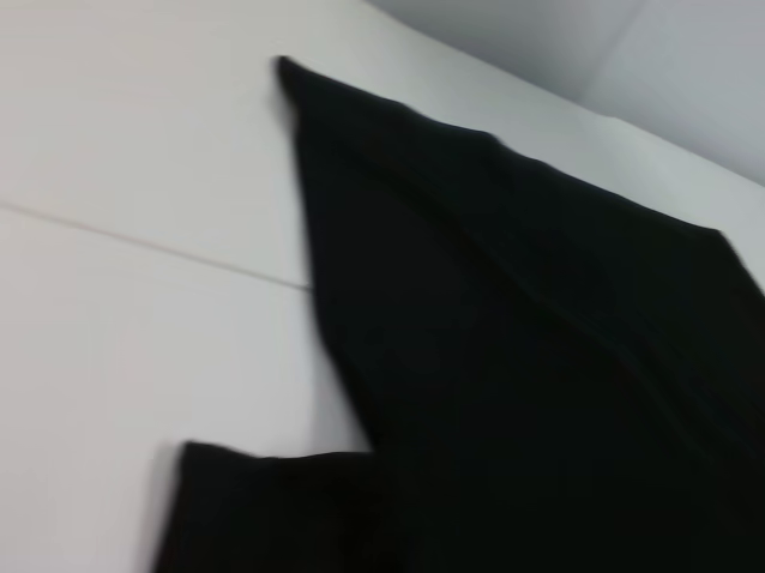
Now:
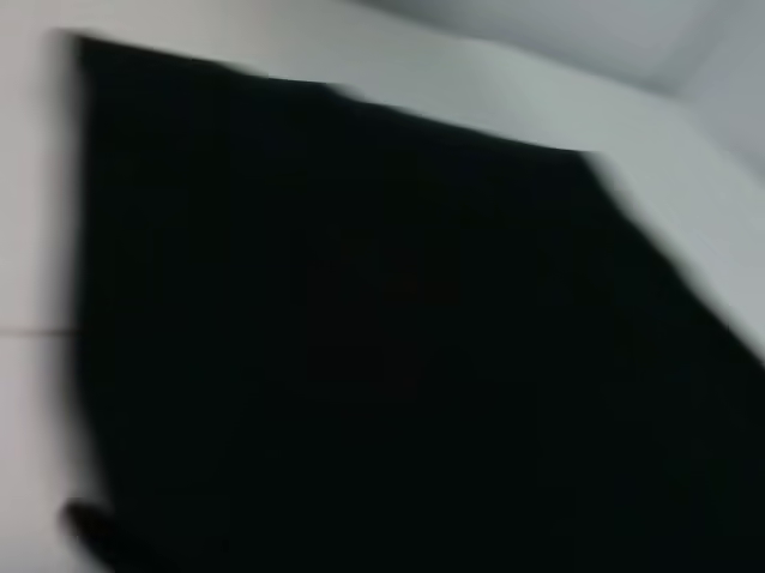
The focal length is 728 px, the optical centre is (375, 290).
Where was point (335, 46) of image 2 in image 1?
[528, 115]
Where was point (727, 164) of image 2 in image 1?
out of view
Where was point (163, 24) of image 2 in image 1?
[396, 77]
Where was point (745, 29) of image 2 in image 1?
out of view
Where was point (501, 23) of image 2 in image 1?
[675, 118]
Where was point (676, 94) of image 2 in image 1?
out of view
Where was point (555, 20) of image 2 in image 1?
[727, 123]
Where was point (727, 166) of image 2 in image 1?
out of view
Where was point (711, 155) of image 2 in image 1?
out of view
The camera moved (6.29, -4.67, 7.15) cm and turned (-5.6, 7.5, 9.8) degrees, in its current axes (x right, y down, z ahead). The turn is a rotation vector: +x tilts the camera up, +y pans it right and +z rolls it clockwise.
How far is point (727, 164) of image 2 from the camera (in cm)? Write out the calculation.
In image 1: out of view, so can't triangulate
Depth ≈ 101.1 cm
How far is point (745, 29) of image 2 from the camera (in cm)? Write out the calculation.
In image 1: out of view, so can't triangulate
Depth ≈ 101.1 cm
